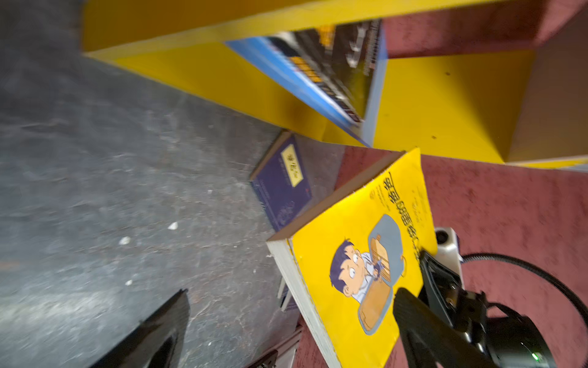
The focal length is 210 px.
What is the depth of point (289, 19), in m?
0.09
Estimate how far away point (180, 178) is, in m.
0.24
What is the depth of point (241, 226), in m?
0.35
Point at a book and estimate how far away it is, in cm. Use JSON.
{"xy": [278, 179], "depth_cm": 41.2}
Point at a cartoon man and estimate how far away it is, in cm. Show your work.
Pixel: (354, 271)
Endpoints: (338, 290), (365, 252)
Size in pixels = √((365 - 338)² + (290 - 252)²) = 47 px
Real size ≈ 4.2 cm
Distance from the camera = focal length × real size / size in pixels = 210 × 4.2 / 47 = 18.8 cm
